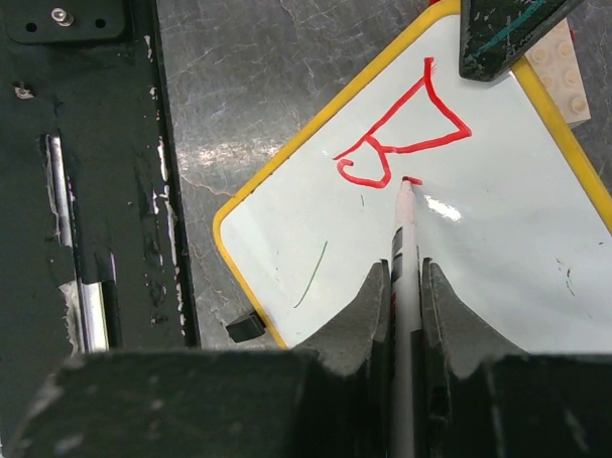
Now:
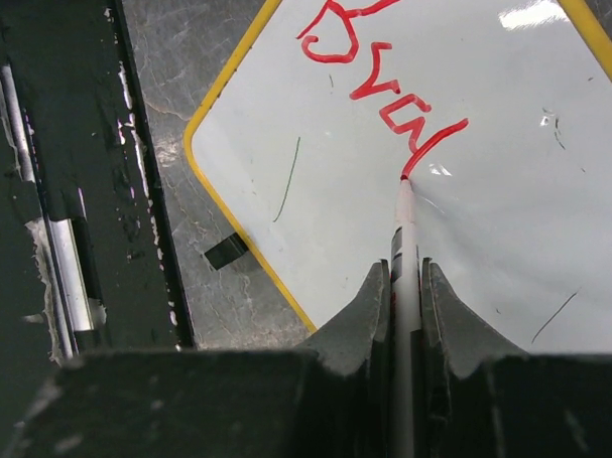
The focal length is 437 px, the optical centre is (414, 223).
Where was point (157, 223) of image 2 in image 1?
[182, 291]
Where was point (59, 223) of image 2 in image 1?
[90, 286]
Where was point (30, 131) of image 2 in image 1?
[72, 198]
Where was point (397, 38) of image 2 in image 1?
[428, 177]
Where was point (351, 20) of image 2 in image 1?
[386, 154]
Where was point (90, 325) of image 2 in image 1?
hidden
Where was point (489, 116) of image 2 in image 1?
[507, 254]
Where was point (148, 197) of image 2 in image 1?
[176, 265]
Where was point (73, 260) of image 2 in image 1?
[99, 321]
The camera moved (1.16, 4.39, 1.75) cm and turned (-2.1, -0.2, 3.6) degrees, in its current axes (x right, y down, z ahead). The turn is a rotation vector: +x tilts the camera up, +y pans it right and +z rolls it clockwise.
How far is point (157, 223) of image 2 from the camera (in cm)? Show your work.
Match in image 1: (182, 291)
Lens distortion: small
Corrected for the turn = (182, 291) rotated by (2.1, 0.2, -3.6) degrees = (189, 289)
Parallax in y = 289 − 223 = 66 px
Pixels from centre = 289 − 223 = 66 px
Depth = (focal length × move down − pixels from centre × move ahead) ÷ parallax = (437 × 4.39 − 66 × 1.75) ÷ 66 = (1918.43 − 115.5) ÷ 66 = 1802.93 ÷ 66 = 27.3 cm
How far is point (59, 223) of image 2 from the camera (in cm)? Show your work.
Match in image 1: (90, 286)
Lens distortion: small
Corrected for the turn = (90, 286) rotated by (2.1, 0.2, -3.6) degrees = (98, 290)
Parallax in y = 290 − 223 = 67 px
Pixels from centre = 290 − 223 = 67 px
Depth = (focal length × move down − pixels from centre × move ahead) ÷ parallax = (437 × 4.39 − 67 × 1.75) ÷ 67 = (1918.43 − 117.25) ÷ 67 = 1801.18 ÷ 67 = 26.9 cm
